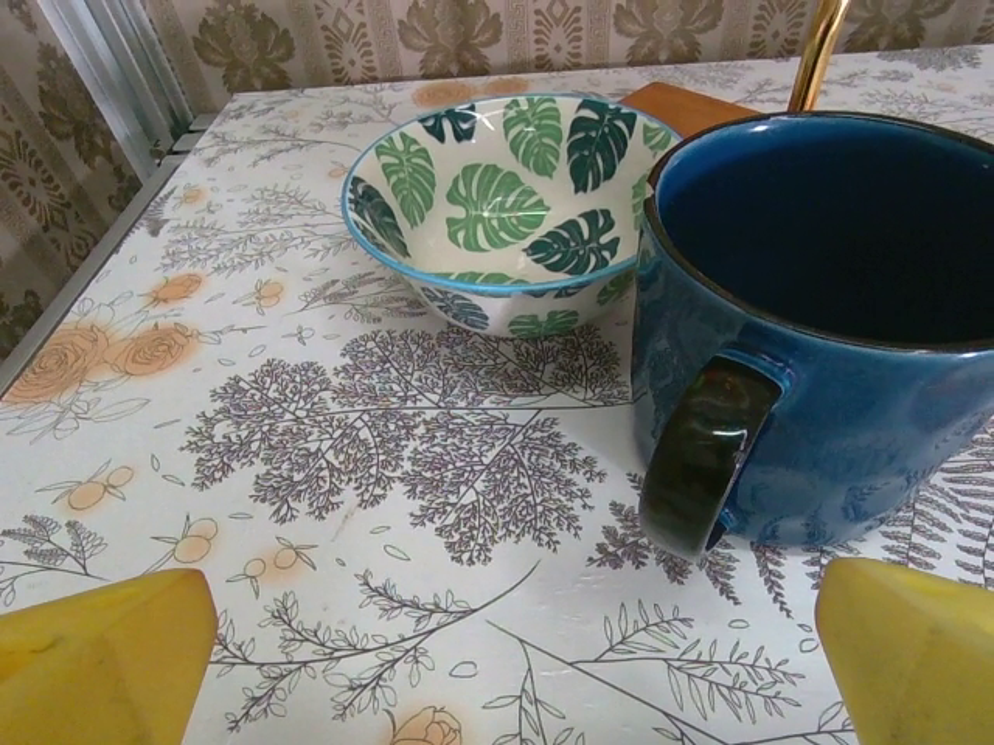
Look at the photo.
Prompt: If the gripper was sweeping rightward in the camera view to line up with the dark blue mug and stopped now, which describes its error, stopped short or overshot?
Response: stopped short

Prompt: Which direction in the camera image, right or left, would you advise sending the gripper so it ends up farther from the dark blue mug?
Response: left

